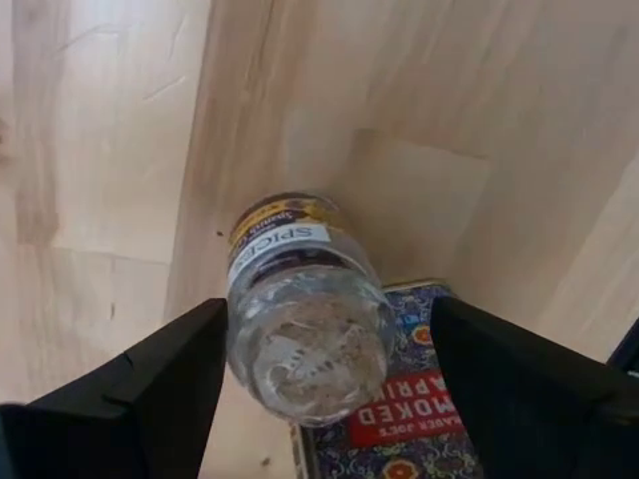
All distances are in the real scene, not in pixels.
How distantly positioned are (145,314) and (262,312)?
72 mm

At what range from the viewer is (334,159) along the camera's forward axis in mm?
133

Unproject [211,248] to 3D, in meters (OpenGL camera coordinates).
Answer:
(-0.036, -0.003, -0.139)

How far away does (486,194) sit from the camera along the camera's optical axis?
14.7 centimetres

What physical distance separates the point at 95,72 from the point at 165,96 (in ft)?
0.06

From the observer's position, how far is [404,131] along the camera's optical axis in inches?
5.23

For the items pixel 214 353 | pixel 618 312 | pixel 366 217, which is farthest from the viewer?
pixel 618 312

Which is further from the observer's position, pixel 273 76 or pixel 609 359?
pixel 609 359

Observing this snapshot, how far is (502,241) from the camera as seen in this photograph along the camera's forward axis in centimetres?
15.7

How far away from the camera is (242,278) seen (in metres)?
0.10

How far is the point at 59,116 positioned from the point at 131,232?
0.04m

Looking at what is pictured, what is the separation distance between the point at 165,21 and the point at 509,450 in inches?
4.81

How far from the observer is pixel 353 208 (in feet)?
0.46

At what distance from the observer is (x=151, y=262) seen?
0.14m

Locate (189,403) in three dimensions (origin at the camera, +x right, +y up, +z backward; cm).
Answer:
(-2.4, -3.0, -7.7)

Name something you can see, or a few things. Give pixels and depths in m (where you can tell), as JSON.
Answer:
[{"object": "red paprika tin", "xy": [389, 419], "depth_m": 0.111}, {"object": "counter", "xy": [55, 159], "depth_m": 0.118}, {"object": "clear spice jar", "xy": [301, 300]}]

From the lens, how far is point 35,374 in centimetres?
15.1

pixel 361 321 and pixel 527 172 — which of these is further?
pixel 527 172
